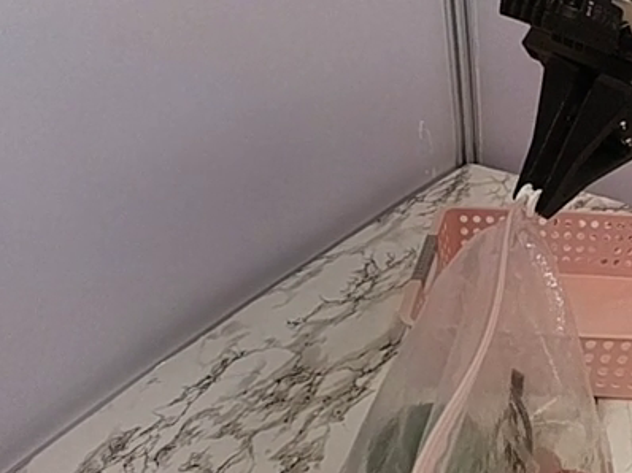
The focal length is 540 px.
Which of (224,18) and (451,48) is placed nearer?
(224,18)

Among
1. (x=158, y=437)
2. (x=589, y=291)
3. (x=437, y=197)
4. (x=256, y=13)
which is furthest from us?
(x=437, y=197)

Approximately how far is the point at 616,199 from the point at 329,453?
58.8cm

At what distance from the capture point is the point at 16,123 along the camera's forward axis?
44.7 cm

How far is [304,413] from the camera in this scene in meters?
0.479

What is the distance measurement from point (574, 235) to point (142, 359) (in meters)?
0.513

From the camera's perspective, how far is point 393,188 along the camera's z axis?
2.680ft

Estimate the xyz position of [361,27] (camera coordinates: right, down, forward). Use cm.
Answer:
(5.5, -28.4, 69.3)

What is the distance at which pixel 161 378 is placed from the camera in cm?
56.0

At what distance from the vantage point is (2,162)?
1.466 feet

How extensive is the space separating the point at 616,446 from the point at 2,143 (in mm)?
603

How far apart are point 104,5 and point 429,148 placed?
0.555m

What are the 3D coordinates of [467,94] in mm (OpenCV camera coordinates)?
(249, -242, 856)

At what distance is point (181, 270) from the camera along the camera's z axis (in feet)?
1.998

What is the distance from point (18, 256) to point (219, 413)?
253 mm

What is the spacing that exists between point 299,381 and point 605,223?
37.0cm

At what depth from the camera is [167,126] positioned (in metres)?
0.554

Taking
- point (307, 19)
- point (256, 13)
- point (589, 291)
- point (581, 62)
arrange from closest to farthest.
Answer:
point (581, 62)
point (589, 291)
point (256, 13)
point (307, 19)

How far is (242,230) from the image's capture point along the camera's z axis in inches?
25.67

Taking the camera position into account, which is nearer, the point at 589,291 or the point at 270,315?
the point at 589,291

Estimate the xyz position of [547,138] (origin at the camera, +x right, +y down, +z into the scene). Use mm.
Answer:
(114, -51, 247)

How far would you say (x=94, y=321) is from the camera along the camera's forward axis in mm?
546

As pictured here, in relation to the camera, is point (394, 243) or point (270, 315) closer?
point (270, 315)
